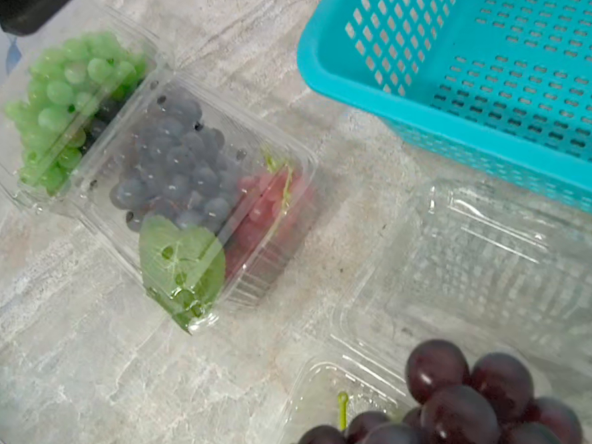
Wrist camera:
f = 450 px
The distance between the camera and point x=407, y=153 comes out to 0.36 meters.
Between point x=107, y=112 and point x=541, y=176, the more distant from the lens is point x=107, y=112.
The estimated depth of point x=156, y=12 from the camera is 0.56 meters.
Of the two, point x=485, y=216 and point x=101, y=435, the farther is point x=101, y=435.
The picture puts point x=34, y=156 at a depth of 0.42 meters.
The estimated distance from point x=101, y=435 to point x=34, y=156 is 0.22 meters.
The vector from point x=107, y=112 to point x=407, y=153 has a length of 0.25 meters.
Going straight from point x=485, y=216 to point x=541, y=176 covers 0.11 meters.
